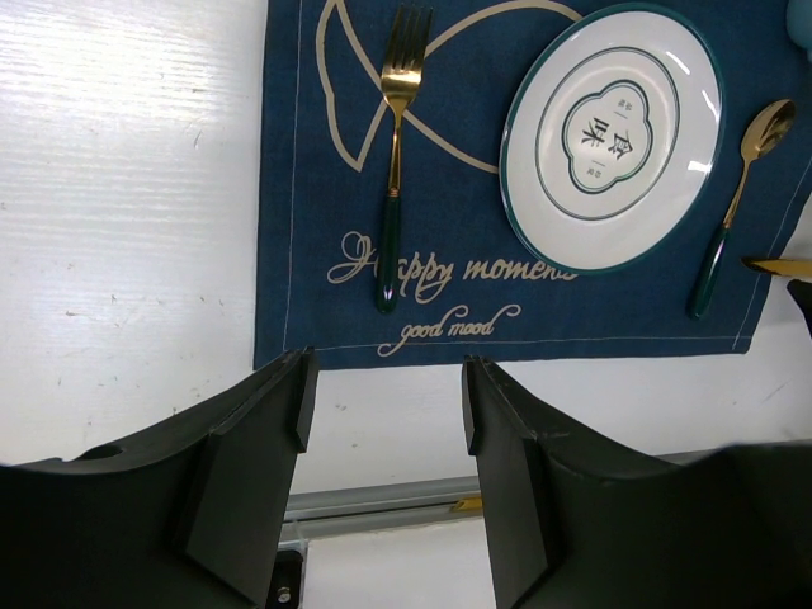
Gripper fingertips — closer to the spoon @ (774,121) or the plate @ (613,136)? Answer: The plate
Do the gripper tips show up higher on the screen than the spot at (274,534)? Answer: Yes
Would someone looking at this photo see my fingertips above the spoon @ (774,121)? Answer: No
